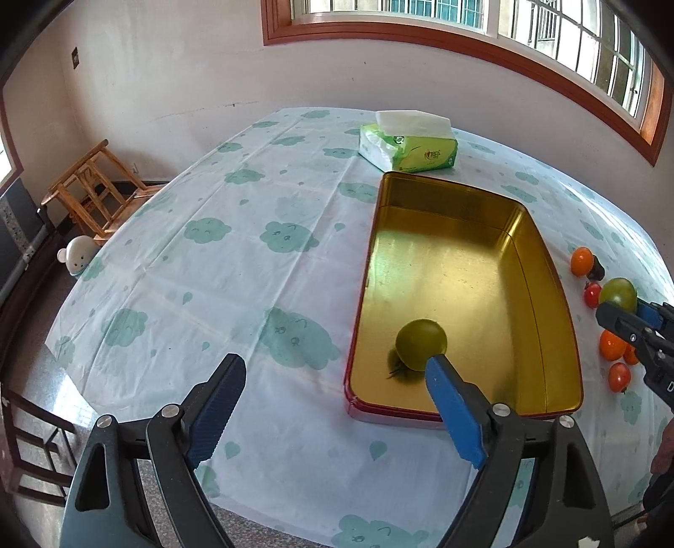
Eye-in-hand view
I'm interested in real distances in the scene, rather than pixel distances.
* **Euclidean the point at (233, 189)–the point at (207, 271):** 6.1 inches
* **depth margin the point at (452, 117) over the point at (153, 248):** 14.8 inches
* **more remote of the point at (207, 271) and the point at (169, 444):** the point at (207, 271)
